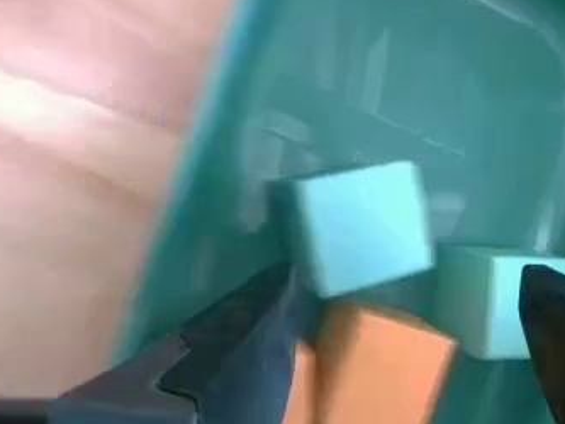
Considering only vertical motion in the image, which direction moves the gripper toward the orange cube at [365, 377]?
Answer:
Down
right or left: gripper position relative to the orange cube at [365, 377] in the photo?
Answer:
Right
